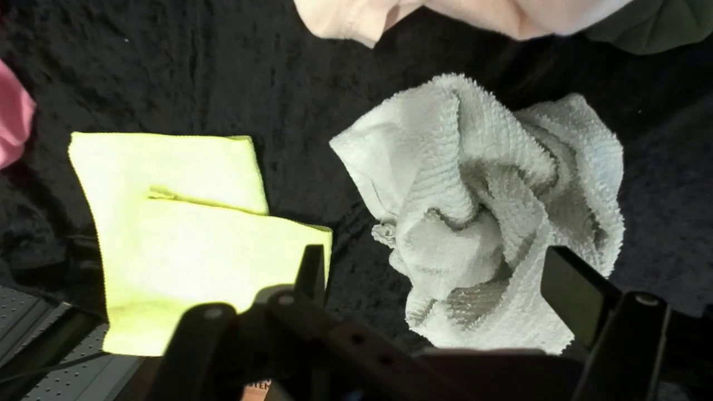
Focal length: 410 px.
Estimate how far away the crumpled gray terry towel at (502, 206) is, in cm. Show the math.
True span ≈ 15.8 cm
Opposite edges: (445, 74), (564, 349)
Span in the image = √((564 - 445)² + (349 - 74)²) = 300 px
Depth = focal length · true span / span in the image = 410 · 15.8 / 300 = 21.6 cm
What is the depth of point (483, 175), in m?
0.233
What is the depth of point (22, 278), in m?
0.362
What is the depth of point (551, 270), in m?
0.153
